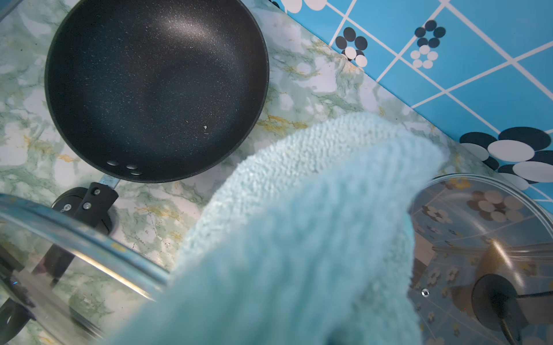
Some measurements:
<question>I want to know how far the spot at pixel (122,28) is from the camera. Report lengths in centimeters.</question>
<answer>About 32.3 centimeters.</answer>
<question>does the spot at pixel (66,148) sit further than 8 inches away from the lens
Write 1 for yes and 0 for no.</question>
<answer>1</answer>
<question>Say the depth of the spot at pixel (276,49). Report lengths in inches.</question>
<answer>The camera is 15.3 inches from the spot at pixel (276,49).</answer>
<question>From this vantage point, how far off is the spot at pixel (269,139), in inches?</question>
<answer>14.3 inches.</answer>
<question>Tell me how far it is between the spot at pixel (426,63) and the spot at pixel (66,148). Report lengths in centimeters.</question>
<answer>I get 61.5 centimeters.</answer>
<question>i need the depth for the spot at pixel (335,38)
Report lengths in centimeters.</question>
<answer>About 37.7 centimeters from the camera.</answer>
